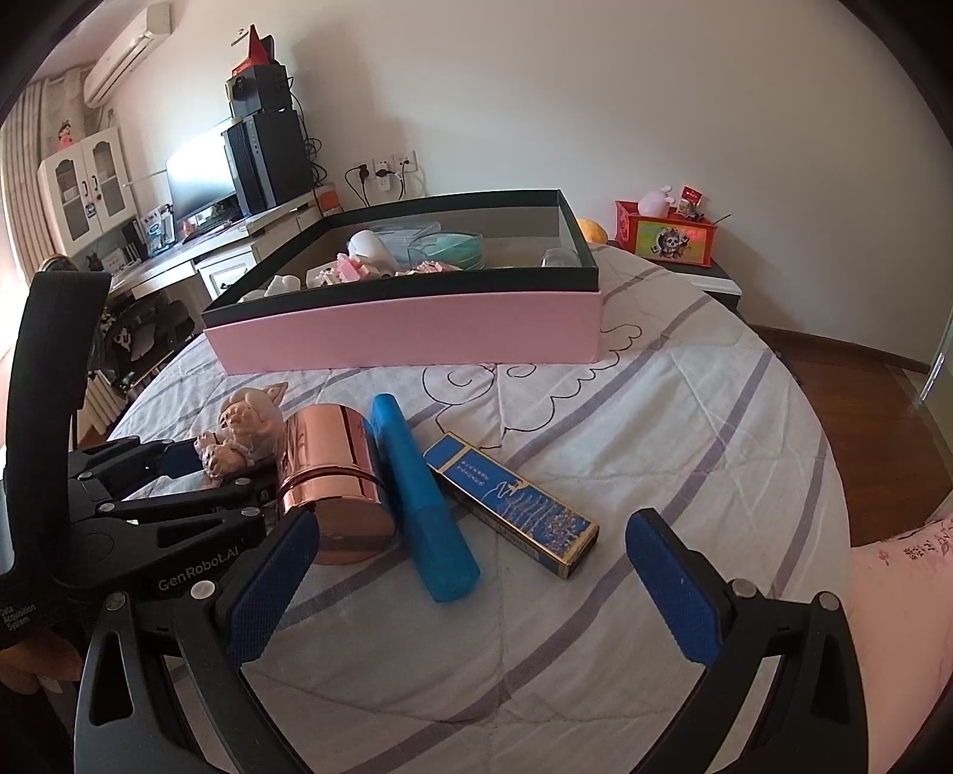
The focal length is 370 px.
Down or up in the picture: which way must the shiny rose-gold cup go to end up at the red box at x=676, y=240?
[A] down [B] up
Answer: [B]
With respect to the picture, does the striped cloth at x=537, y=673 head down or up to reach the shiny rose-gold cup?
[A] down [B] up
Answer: [B]
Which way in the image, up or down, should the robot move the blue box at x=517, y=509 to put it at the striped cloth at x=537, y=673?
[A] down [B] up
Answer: [A]
